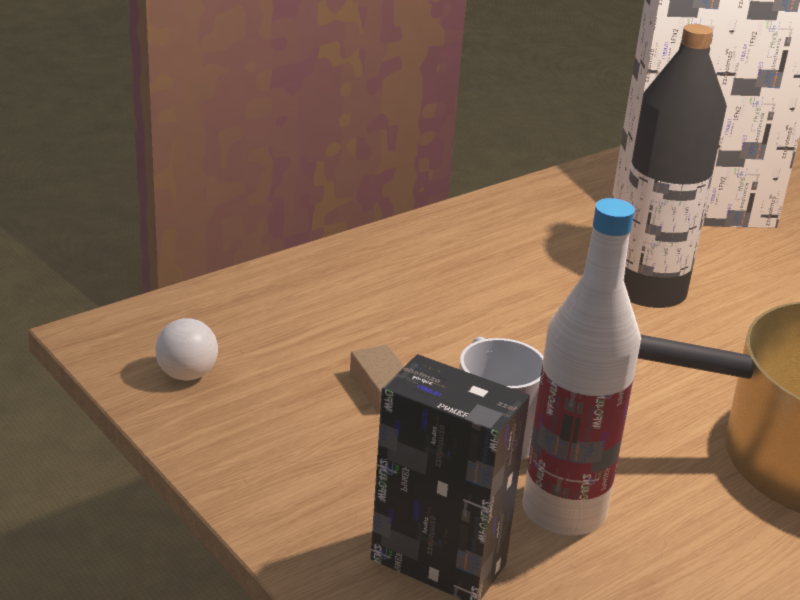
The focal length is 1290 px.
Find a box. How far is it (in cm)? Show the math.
Pixel: (447, 476)
Endpoints: (376, 468), (516, 487)
Apparent size = sqrt((516 - 376)**2 + (487 - 468)**2) = 141 px
Actual size ~ 11.2 cm
Depth = focal length * actual size / apparent size = 1290 * 11.2 / 141 = 102.5 cm
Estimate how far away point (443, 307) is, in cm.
142.5
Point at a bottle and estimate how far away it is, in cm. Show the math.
Pixel: (585, 387)
Endpoints: (543, 359), (633, 374)
Apparent size = sqrt((633 - 543)**2 + (374 - 359)**2) = 91 px
Actual size ~ 7.3 cm
Depth = focal length * actual size / apparent size = 1290 * 7.3 / 91 = 103.5 cm
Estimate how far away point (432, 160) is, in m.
2.62
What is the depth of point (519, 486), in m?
1.17
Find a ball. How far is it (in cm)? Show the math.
Pixel: (186, 349)
Endpoints: (155, 349), (217, 349)
Apparent size = 217 - 155 = 62 px
Actual size ~ 5.9 cm
Depth = focal length * actual size / apparent size = 1290 * 5.9 / 62 = 122.8 cm
